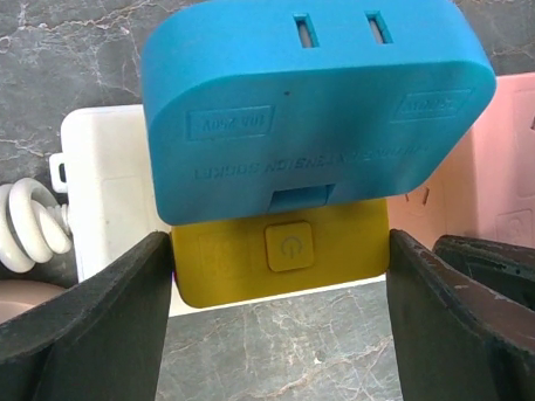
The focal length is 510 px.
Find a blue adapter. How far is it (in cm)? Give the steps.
Location: (316, 95)
Opposite edges: (146, 119), (494, 75)
Apparent size = sqrt((494 - 146)^2 + (119 - 75)^2) = 351 px
Real size: about 5.9 cm
Distance from the camera = focal length * real size / apparent size = 510 * 5.9 / 351 = 8.6 cm
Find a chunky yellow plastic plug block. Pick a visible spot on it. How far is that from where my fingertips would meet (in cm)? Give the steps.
Where the fingertips would meet: at (278, 245), depth: about 14.9 cm
Chunky yellow plastic plug block: at (247, 258), depth: about 12.9 cm
Forward = object depth - fingertip depth = 12.9 - 14.9 = -2.0 cm
Right of the fingertips: about -0.8 cm
Down from the fingertips: about 0.1 cm
Total distance = sqrt(forward^2 + right^2 + down^2) = sqrt((-2.0)^2 + (-0.8)^2 + 0.1^2) = 2.2 cm
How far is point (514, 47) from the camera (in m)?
0.252
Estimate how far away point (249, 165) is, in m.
0.097
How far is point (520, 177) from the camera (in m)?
0.150
